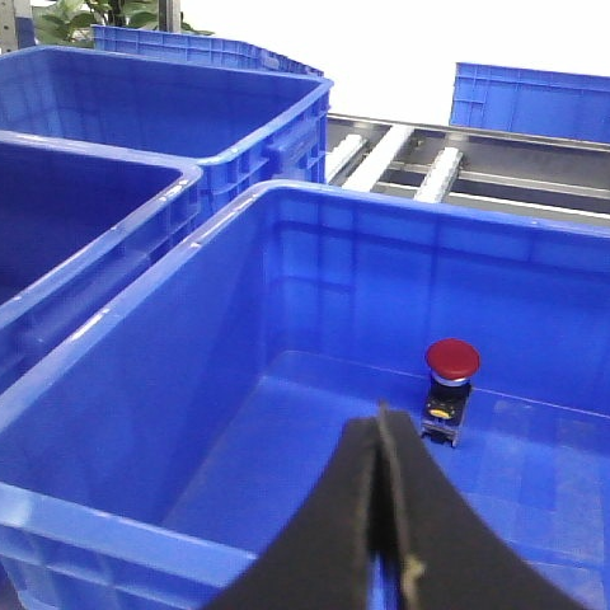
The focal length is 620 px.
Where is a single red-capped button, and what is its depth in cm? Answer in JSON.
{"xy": [451, 361], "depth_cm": 41.8}
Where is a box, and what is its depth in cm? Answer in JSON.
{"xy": [155, 381], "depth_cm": 34.4}
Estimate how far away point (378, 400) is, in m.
0.47
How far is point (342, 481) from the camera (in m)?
0.09
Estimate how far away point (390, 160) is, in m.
1.02
